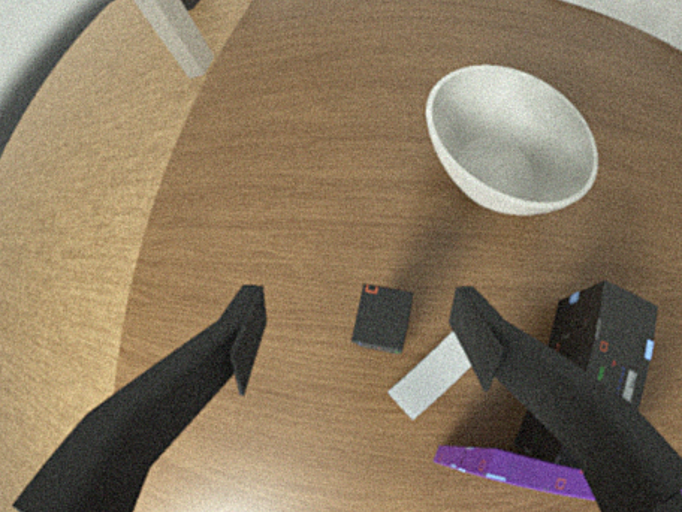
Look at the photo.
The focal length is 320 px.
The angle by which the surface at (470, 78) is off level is 75°.
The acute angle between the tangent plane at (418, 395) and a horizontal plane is 0°.
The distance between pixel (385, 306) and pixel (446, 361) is 8 cm.
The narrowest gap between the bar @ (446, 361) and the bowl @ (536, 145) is 7 cm.
